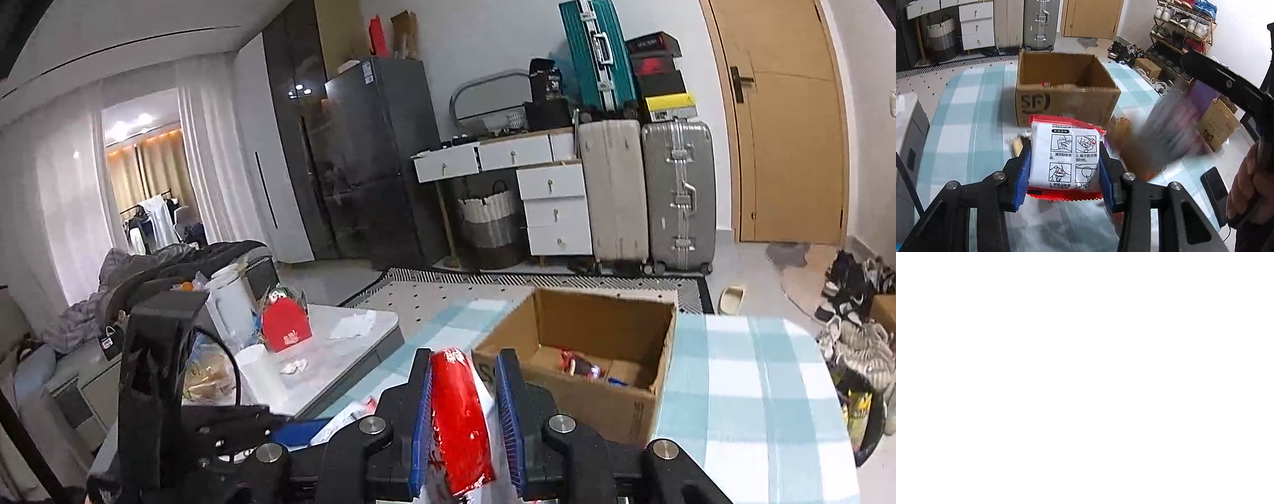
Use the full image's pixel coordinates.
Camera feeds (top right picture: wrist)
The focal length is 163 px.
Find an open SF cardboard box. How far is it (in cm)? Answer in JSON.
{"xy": [1066, 95], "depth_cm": 34.2}
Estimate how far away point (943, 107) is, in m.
0.397
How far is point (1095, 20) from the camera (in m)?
2.722
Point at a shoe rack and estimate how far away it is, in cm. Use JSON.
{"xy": [1183, 24], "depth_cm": 132.2}
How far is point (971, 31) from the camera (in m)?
1.582
